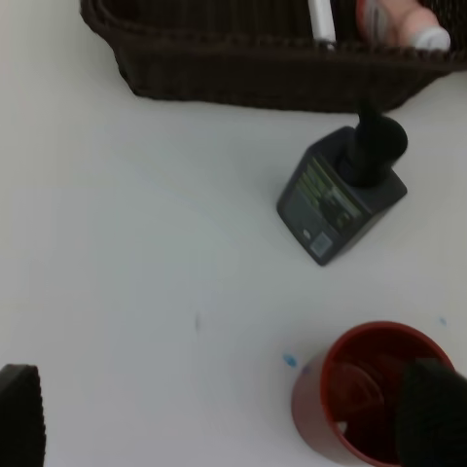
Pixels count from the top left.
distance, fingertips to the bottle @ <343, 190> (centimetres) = 25.2
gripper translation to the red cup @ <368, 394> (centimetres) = 11.0 right / 18.0 down / 22.6 forward
